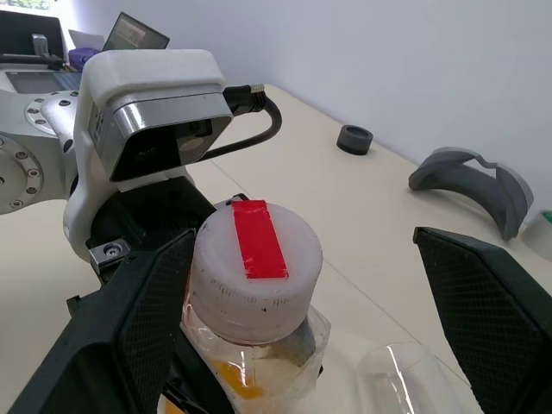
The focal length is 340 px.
Q1. Width across the red strip, please. Answer in a sentence.
A1. In reality, the red strip is 1.1cm wide.

Q2. What is the depth value of the red strip? Answer in a sentence.
A2. The z-distance from the camera to the red strip is 10.1cm.

